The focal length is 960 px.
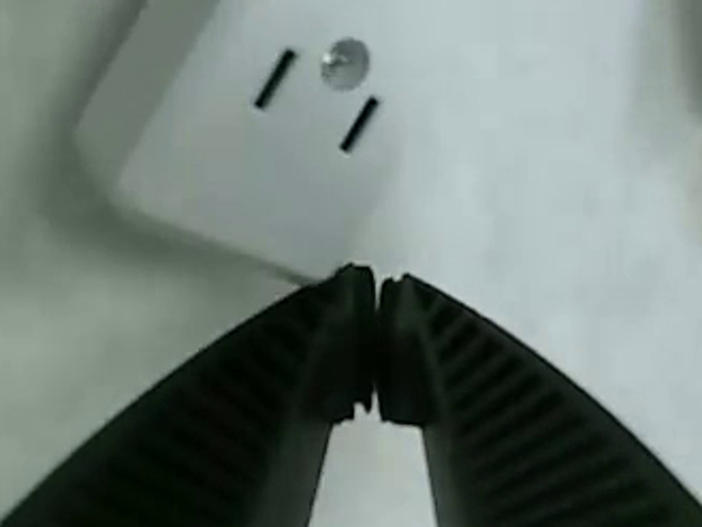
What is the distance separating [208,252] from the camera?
5.13 inches

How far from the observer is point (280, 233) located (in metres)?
0.108

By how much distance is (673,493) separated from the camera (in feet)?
0.292

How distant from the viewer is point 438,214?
5.09 inches

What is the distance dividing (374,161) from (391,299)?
2.2cm

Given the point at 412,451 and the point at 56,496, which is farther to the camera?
the point at 412,451

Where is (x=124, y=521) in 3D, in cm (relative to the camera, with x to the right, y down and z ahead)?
(-2.0, 2.2, 8.9)

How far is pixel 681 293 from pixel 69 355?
0.084m

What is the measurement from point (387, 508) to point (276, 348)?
41 mm

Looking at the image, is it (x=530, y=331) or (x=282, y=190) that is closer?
(x=282, y=190)

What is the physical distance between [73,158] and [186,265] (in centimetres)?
2.0

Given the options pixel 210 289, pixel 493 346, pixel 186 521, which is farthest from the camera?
pixel 210 289

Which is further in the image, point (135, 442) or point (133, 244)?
point (133, 244)

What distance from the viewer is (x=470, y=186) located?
0.421ft

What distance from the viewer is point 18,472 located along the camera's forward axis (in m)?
0.138

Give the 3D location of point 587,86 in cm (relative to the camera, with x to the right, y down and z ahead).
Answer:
(3.1, -2.4, 12.5)

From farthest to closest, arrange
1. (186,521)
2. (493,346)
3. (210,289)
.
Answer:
(210,289)
(493,346)
(186,521)

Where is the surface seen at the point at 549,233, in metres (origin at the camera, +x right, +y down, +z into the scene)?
(0.027, -0.004, 0.130)

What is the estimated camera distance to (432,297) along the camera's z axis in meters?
0.121

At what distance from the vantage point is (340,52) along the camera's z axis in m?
0.105

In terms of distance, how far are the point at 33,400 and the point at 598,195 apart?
8.1 cm

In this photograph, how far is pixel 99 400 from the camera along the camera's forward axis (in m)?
0.136

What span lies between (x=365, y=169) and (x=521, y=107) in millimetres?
28
